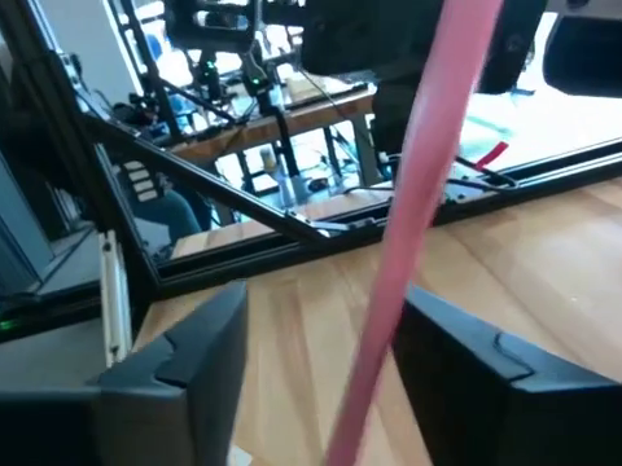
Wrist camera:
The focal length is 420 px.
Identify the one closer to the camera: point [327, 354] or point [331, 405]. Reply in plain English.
Of point [327, 354] and point [331, 405], the one in front from the camera's view is point [331, 405].

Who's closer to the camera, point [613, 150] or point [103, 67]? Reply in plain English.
Point [613, 150] and point [103, 67] differ in depth, and the closer of them is point [613, 150].

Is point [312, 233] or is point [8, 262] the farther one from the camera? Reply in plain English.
Of the two, point [312, 233] and point [8, 262], the farther is point [8, 262].

